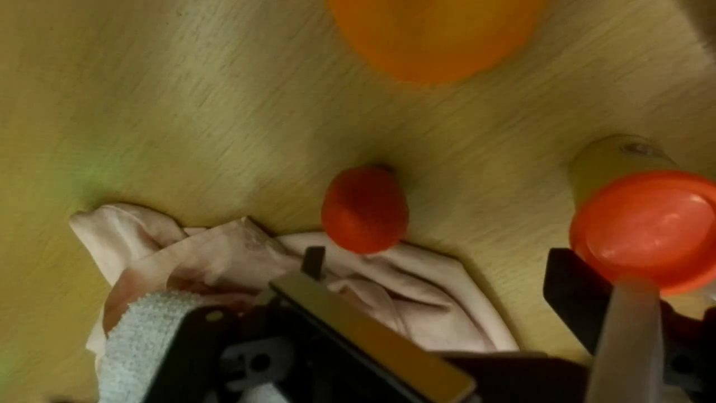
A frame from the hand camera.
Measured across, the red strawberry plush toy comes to 0.04 meters.
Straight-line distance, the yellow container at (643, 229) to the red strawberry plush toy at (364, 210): 0.11 meters.
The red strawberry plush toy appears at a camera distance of 0.19 meters.
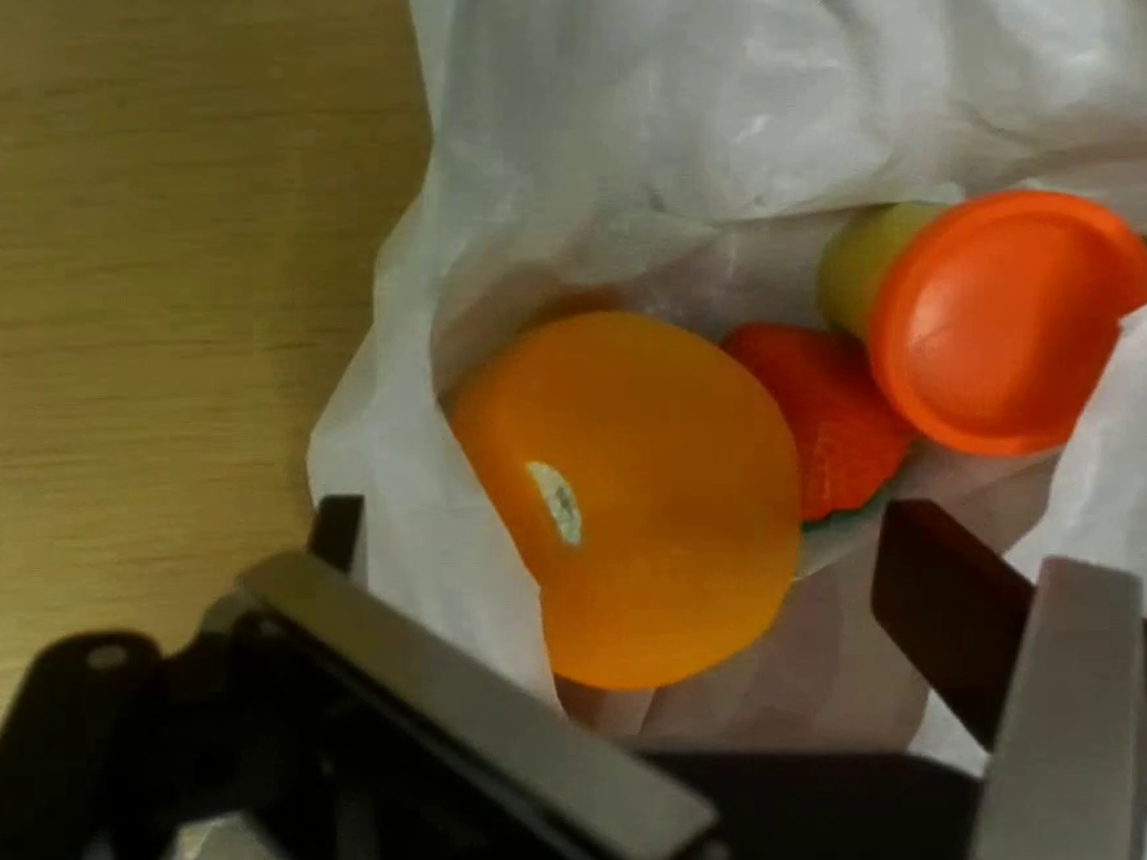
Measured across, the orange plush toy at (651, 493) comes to 0.06 meters.
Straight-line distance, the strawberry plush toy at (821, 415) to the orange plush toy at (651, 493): 0.05 meters.
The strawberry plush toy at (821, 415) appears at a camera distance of 0.21 meters.
